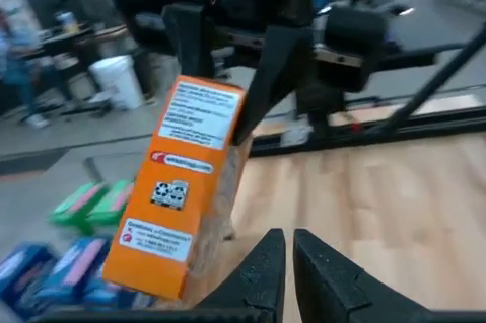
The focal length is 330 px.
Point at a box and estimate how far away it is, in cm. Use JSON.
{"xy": [13, 279], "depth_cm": 32.6}
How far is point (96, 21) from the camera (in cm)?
405.8
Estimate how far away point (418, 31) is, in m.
1.067
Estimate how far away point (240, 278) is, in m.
0.070
